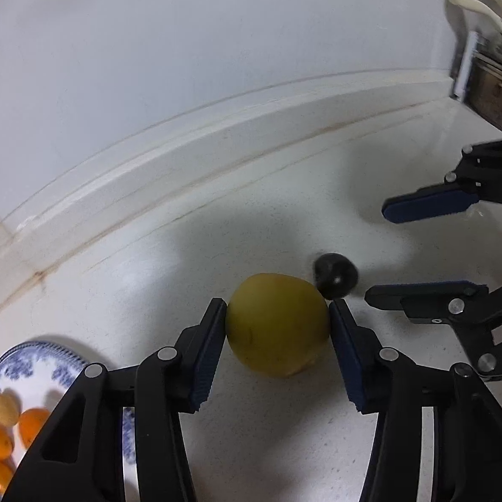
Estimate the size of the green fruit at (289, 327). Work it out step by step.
Physical span ≈ 4.6 cm
Edge pixels: (226, 316), (328, 334)
Span in pixels = √((328 - 226)² + (334 - 316)²) = 104 px
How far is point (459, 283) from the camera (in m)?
0.09
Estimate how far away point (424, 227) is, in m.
0.19
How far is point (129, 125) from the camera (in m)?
0.16
